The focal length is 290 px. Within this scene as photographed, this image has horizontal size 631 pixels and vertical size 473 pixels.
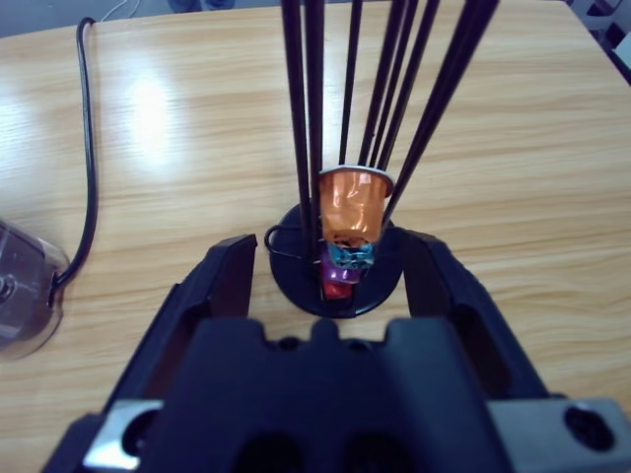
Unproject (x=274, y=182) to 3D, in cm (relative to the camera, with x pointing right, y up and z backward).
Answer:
(-4.5, 6.3, -27.0)

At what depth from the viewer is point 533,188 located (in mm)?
276

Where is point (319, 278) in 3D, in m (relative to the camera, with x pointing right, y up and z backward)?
(-0.003, -0.021, -0.220)

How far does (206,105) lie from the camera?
0.30m

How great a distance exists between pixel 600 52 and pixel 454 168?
309 mm

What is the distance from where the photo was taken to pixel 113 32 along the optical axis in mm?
350

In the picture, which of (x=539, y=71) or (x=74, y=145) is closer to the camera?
(x=74, y=145)

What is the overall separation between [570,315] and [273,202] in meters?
0.26

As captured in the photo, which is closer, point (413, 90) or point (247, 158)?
point (247, 158)

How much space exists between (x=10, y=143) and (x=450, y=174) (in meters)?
0.44

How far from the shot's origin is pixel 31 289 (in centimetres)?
19.4

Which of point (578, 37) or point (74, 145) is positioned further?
point (578, 37)

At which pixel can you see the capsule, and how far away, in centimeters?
[354, 204], 11.1 centimeters

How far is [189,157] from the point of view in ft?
0.92

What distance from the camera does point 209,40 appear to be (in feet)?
1.13

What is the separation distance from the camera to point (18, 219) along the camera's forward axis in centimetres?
24.9

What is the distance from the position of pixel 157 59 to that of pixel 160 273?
0.26 metres

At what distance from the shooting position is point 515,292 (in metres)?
0.24
